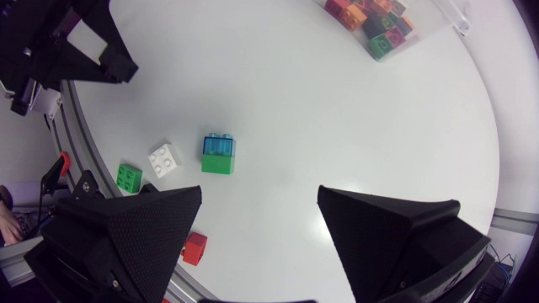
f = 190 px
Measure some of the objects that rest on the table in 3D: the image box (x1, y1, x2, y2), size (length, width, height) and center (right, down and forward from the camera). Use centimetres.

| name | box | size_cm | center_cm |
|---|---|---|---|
| white toy brick | [148, 143, 181, 178] | [3.6, 3.2, 2.2] | [-12.8, 1.3, 21.4] |

